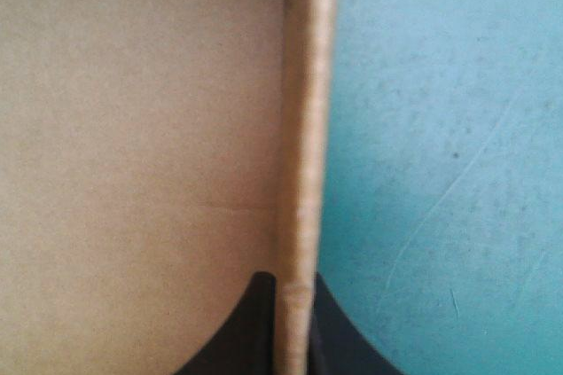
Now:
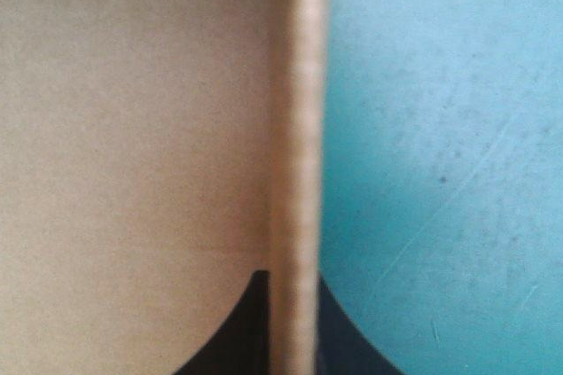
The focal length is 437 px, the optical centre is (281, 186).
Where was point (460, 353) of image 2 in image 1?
[478, 320]
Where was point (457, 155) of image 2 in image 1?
[468, 131]
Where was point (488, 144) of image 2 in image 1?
[495, 120]
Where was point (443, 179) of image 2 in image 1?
[456, 154]
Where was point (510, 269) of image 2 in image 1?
[521, 237]
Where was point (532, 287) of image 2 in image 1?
[542, 253]
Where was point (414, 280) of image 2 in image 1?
[432, 252]
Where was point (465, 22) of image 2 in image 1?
[469, 9]
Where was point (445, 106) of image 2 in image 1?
[455, 86]
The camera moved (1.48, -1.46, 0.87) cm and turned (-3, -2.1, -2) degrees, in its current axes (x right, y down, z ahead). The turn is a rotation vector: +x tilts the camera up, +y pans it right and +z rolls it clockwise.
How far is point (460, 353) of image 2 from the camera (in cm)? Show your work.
Match in image 1: (478, 320)
Lens distortion: small
Corrected for the turn = (478, 320) rotated by (3, 2.1, 2) degrees = (490, 304)
Disparity in y = 304 − 353 = -49 px
Pixels from centre = 304 − 186 = 118 px
Depth = (focal length × move down − pixels from centre × move ahead) / disparity = (437 × (-1.46) − 118 × 0.87) / (-49) = (-638.02 − 102.66) / (-49) = -740.68 / (-49) = 15.1 cm
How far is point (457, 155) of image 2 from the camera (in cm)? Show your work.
Match in image 1: (468, 131)
Lens distortion: small
Corrected for the turn = (468, 131) rotated by (3, 2.1, 2) degrees = (491, 113)
Disparity in y = 113 − 155 = -42 px
Pixels from centre = 113 − 186 = -73 px
Depth = (focal length × move down − pixels from centre × move ahead) / disparity = (437 × (-1.46) − (-73) × 0.87) / (-42) = (-638.02 − (-63.51)) / (-42) = -574.51 / (-42) = 13.7 cm
